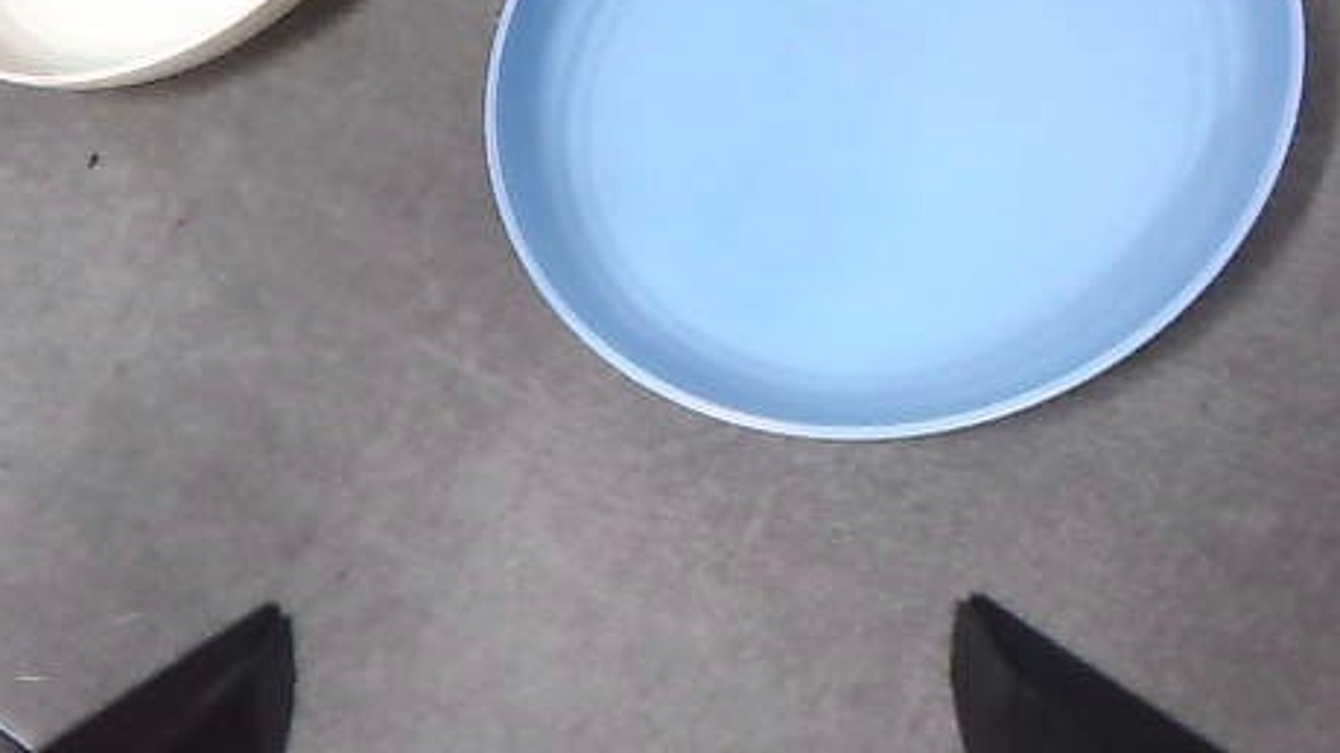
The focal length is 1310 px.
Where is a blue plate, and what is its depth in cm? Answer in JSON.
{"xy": [894, 77], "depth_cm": 34.8}
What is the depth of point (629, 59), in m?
0.368
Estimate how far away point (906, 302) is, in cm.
32.6
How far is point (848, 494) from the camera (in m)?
0.319
